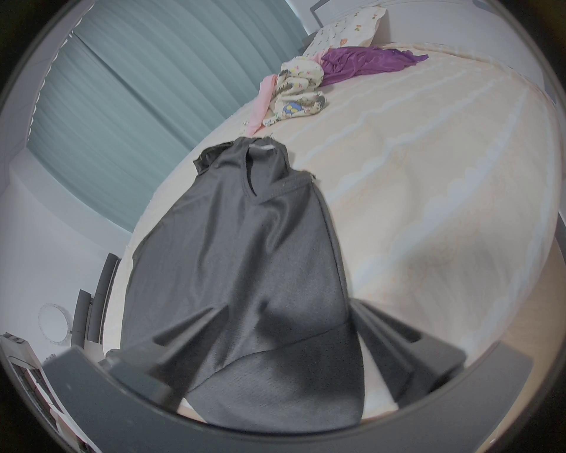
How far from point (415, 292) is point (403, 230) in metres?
0.040

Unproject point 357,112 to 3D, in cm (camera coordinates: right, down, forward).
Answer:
(11.1, -17.1, 18.1)

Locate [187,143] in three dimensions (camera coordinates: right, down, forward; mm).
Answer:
(-971, -852, 1290)

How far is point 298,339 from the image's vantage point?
8.1 centimetres

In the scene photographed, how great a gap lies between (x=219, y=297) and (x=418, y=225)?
6.80 inches

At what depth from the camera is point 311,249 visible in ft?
0.364

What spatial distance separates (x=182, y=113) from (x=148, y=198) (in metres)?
1.167

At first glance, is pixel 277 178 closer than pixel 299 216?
No

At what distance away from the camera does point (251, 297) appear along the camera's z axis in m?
0.114

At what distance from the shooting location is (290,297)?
99 mm

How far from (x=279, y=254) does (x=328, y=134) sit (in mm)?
176

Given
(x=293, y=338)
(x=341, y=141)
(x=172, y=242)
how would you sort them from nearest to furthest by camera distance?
1. (x=293, y=338)
2. (x=341, y=141)
3. (x=172, y=242)

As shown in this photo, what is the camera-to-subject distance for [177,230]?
0.280m

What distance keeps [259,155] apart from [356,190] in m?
0.160

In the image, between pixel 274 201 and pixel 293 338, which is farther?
pixel 274 201

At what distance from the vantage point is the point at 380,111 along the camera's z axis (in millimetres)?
156

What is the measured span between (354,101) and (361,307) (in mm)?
300

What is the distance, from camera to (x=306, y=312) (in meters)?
0.089

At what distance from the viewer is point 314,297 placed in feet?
0.301

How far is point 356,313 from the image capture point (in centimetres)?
7.4

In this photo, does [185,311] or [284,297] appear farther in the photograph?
[185,311]

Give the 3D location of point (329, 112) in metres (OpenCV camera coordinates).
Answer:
(0.079, -0.195, 0.218)

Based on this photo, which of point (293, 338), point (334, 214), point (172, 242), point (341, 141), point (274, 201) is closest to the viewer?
point (293, 338)
